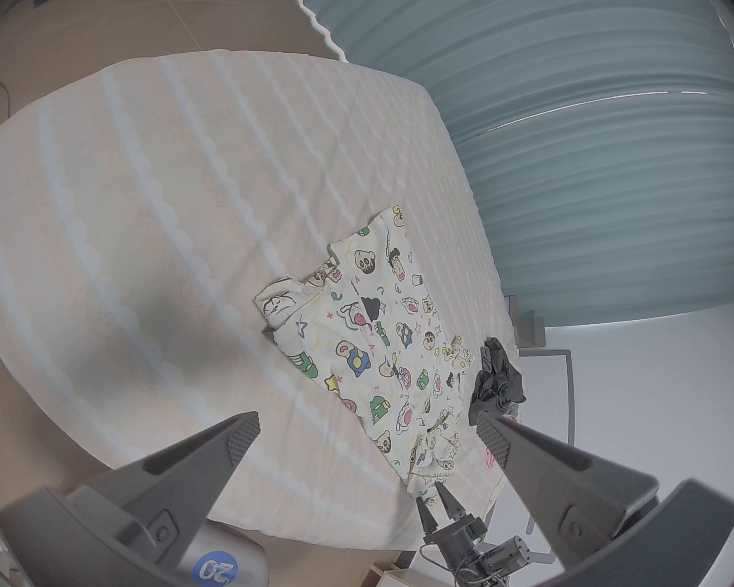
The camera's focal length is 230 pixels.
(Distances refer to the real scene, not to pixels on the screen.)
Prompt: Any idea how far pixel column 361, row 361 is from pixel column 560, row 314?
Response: 85.0 inches

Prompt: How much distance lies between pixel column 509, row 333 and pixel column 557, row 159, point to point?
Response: 44.4 inches

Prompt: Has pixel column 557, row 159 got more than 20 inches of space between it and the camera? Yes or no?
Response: Yes

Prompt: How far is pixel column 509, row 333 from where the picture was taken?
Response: 54.4 inches

